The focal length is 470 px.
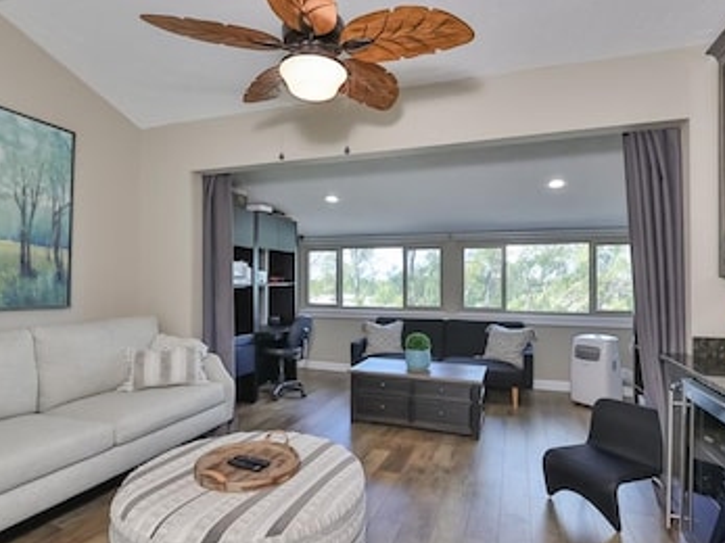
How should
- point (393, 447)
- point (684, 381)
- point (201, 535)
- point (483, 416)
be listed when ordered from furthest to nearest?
point (483, 416), point (393, 447), point (684, 381), point (201, 535)

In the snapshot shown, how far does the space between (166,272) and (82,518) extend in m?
1.92

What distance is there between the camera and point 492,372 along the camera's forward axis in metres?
4.97

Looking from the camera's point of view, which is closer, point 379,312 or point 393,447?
point 393,447

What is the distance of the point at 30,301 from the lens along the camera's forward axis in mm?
3002

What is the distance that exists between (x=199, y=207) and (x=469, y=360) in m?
3.34

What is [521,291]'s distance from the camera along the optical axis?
20.3 feet

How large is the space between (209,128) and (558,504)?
3.52 meters

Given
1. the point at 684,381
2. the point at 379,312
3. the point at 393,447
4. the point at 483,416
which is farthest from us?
the point at 379,312

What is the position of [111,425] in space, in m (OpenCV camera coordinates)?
(-1.38, 0.85, 2.51)

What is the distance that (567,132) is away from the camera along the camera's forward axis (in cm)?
273

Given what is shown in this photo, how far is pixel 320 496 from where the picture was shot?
1.84 m

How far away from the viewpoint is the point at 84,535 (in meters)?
2.29

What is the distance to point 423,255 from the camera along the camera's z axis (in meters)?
6.69

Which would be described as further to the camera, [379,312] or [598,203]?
[379,312]

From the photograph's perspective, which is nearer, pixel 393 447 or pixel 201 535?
pixel 201 535

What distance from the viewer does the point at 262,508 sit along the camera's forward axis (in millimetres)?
1728

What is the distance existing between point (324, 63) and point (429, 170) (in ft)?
9.25

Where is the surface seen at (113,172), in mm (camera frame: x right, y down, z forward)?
(-1975, -781, 3663)

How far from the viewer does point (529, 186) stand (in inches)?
186

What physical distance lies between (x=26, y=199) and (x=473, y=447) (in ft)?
11.9

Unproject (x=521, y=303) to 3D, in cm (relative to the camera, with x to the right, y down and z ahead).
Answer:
(207, 43, 617)

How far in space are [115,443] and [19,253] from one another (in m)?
1.42
